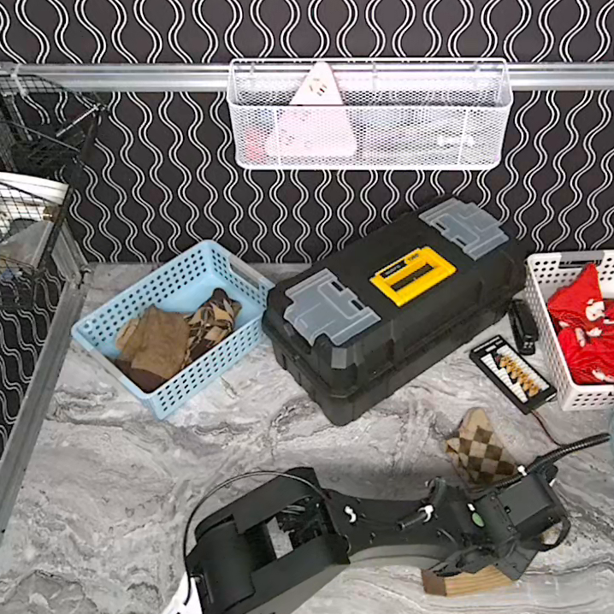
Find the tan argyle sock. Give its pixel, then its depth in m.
(215, 319), 1.060 m
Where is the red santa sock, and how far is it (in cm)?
(581, 321), 103.4 cm
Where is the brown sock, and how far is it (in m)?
(150, 346), 1.005 m
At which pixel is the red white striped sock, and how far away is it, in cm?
(606, 357), 100.1 cm
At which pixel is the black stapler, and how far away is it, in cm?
(522, 324), 110.2 cm
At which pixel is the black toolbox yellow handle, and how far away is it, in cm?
(330, 325), 90.9 cm
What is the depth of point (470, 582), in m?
0.854
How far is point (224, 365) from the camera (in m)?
1.059
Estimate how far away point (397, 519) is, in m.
0.580
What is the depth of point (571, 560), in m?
0.882
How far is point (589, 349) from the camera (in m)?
0.992
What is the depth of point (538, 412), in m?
1.029
